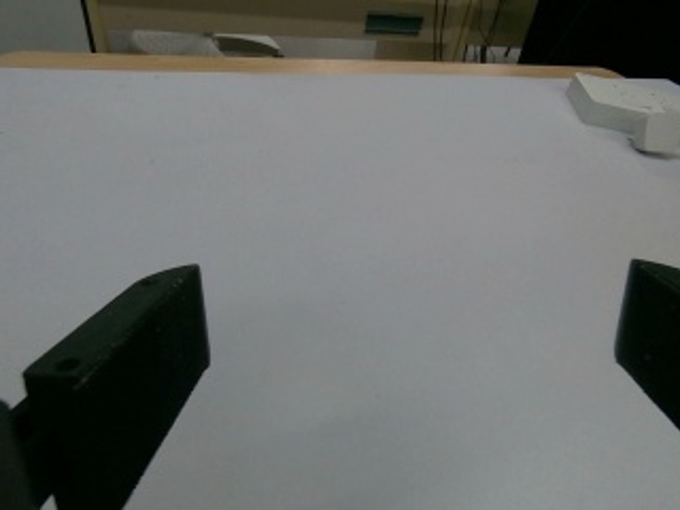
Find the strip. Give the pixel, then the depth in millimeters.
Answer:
(674, 113), 407 millimeters

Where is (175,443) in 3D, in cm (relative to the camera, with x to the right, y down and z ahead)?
(-5.8, 6.7, 16.6)

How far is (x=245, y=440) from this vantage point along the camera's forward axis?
0.17 meters

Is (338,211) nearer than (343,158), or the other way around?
(338,211)

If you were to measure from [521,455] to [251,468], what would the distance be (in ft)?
0.34

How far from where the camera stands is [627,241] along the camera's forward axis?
11.92 inches

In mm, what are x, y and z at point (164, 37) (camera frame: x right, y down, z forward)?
(-662, -826, 1775)

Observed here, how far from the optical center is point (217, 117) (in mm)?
352

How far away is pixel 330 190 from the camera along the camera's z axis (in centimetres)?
30.0

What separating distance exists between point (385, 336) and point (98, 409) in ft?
0.53

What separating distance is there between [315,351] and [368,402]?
33 millimetres

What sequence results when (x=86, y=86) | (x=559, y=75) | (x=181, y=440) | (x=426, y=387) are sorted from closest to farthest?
(x=181, y=440) → (x=426, y=387) → (x=86, y=86) → (x=559, y=75)

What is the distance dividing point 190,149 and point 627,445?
0.968ft

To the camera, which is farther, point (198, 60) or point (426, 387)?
point (198, 60)

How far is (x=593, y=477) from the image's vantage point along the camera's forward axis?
17.3 centimetres

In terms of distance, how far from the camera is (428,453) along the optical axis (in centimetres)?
17.3

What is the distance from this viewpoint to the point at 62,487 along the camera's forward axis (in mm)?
62

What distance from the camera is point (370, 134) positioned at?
367 mm
